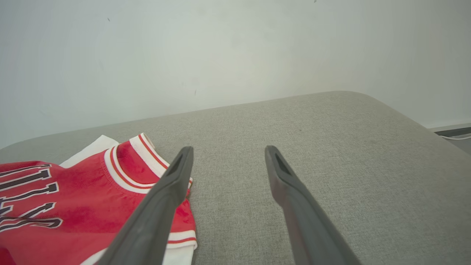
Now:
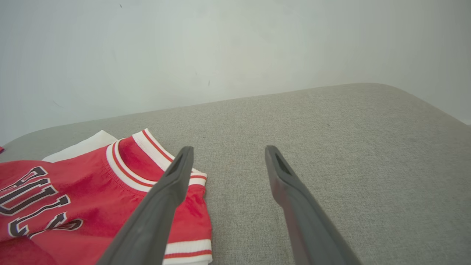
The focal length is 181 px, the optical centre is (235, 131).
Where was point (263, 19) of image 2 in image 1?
[244, 33]
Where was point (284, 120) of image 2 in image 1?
[262, 126]
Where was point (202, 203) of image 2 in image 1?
[186, 203]
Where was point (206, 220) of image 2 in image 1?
[190, 218]
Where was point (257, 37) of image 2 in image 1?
[240, 49]
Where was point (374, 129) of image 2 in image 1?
[340, 133]
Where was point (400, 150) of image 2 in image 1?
[360, 151]
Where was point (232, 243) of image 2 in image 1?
[210, 236]
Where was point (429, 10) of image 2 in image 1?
[395, 23]
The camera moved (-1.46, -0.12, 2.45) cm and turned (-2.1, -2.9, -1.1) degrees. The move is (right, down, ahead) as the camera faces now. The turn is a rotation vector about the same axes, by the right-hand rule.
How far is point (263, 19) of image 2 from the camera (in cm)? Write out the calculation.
Match in image 1: (244, 33)
Lens distortion: small
Corrected for the turn = (244, 33) rotated by (2.1, 2.9, 1.1) degrees = (255, 24)
Shift in x = 255 − 263 = -8 px, too small to triangulate
Depth by eye ≈ 44.8 cm
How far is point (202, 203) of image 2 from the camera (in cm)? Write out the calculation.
Match in image 1: (186, 203)
Lens distortion: small
Corrected for the turn = (186, 203) rotated by (2.1, 2.9, 1.1) degrees = (195, 194)
Shift in y = 194 − 203 = -9 px, too small to triangulate
Depth by eye ≈ 17.7 cm
